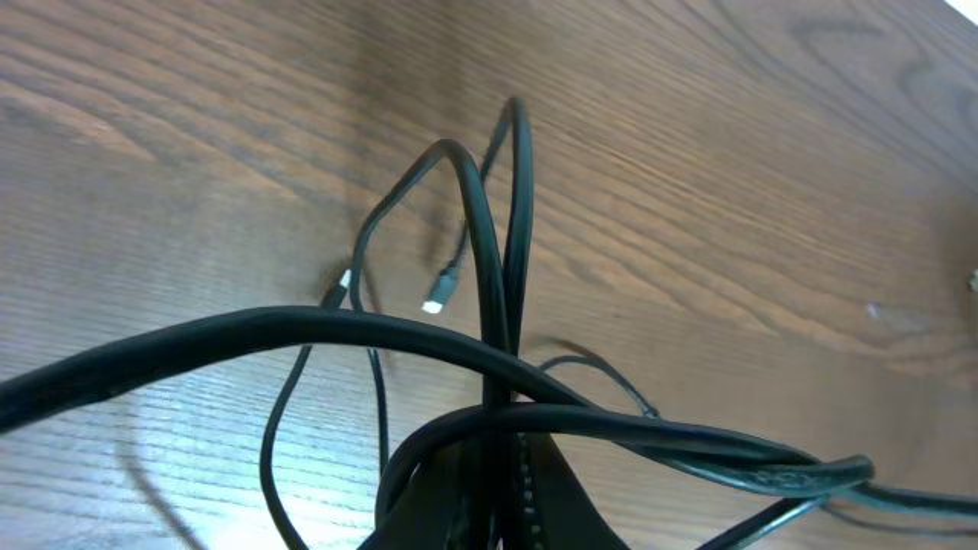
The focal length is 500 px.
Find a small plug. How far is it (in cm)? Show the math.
Position in the image: (443, 287)
Edges: (430, 312), (454, 266)
Apparent size = √((454 - 430)² + (312 - 266)²) = 52 px
Actual size ≈ 3.1 cm
Depth = focal length · actual size / apparent size = 500 · 3.1 / 52 = 29.8 cm
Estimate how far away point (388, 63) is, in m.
0.28
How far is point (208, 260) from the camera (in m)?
0.26
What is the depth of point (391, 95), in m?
0.28
